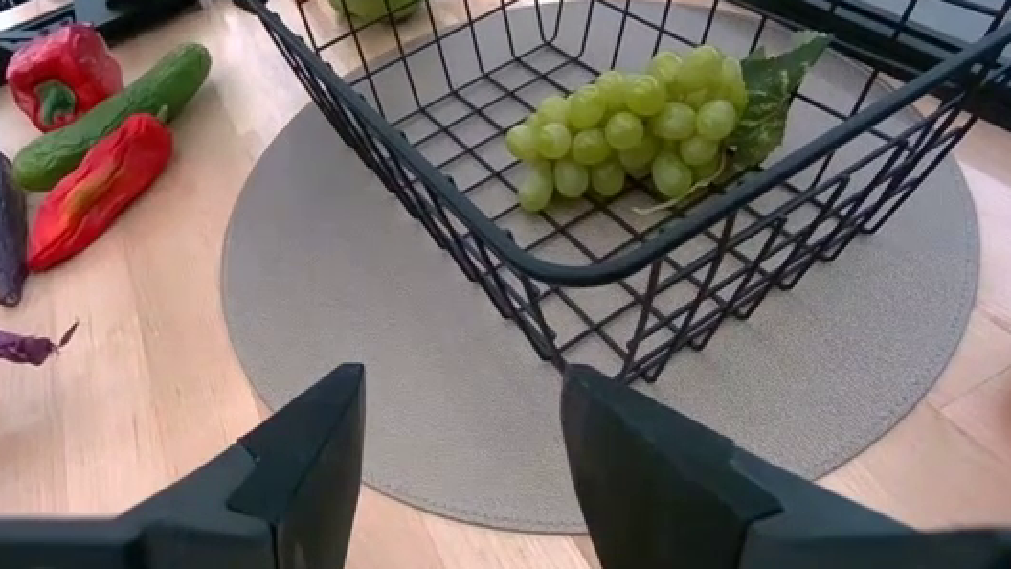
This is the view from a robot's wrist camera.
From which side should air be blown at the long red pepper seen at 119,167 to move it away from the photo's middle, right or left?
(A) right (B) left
A
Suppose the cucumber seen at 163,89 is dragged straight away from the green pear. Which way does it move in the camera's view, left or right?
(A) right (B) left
B
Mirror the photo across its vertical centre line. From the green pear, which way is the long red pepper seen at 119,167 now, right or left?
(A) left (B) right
B
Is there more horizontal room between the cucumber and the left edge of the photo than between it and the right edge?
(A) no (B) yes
A
